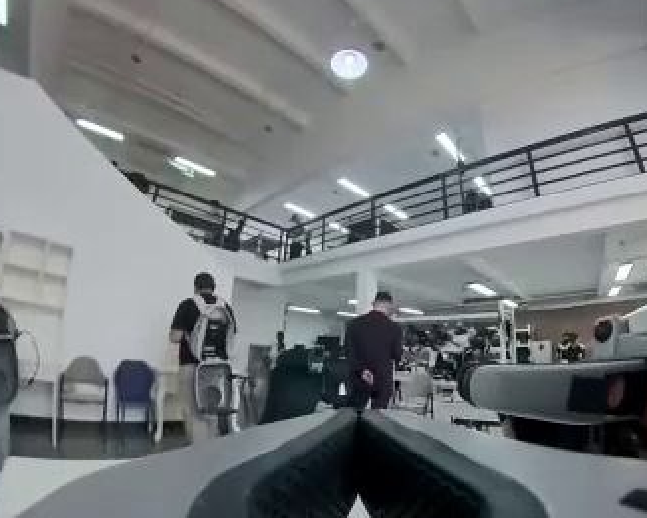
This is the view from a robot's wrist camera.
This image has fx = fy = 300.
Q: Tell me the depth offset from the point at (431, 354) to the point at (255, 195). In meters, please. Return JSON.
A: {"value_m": 2.62}
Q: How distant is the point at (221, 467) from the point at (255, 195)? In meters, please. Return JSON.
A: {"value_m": 6.42}
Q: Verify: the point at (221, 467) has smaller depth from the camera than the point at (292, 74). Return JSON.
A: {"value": true}
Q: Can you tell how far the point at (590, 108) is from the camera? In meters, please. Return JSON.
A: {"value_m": 2.59}
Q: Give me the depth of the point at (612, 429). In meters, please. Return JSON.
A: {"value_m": 0.11}
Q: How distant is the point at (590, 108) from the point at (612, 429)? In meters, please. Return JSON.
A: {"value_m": 4.38}
